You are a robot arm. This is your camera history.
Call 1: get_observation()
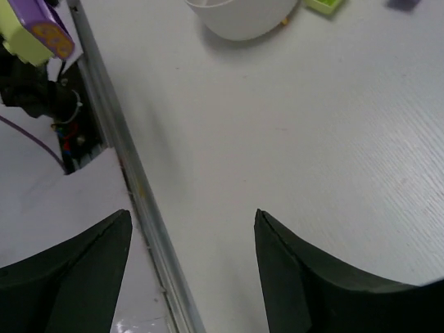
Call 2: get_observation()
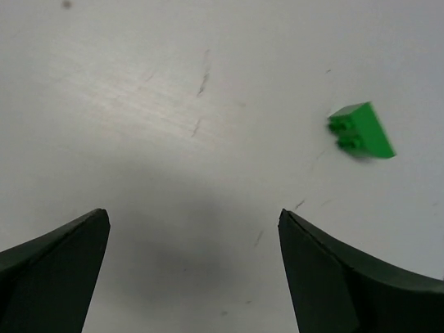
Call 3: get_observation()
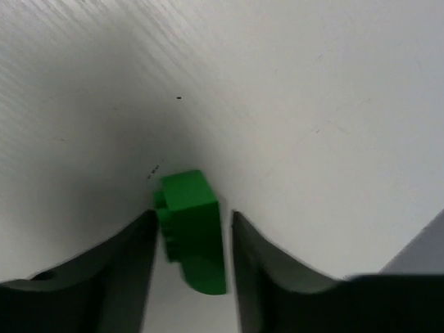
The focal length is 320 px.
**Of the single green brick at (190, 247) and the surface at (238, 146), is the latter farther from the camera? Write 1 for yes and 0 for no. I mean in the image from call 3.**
1

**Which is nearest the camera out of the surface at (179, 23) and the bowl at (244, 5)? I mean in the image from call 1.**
the bowl at (244, 5)

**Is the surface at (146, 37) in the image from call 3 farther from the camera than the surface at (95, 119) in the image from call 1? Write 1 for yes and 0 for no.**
0

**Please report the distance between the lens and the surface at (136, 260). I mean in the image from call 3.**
102 mm

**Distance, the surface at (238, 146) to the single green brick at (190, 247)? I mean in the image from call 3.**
53 mm

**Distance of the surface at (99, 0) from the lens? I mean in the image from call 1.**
663 mm

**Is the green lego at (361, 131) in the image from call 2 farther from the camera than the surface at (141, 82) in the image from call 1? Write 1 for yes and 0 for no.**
0

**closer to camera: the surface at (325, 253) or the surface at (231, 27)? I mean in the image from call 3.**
the surface at (231, 27)

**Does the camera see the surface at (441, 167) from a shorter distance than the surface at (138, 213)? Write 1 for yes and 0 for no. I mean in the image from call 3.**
0

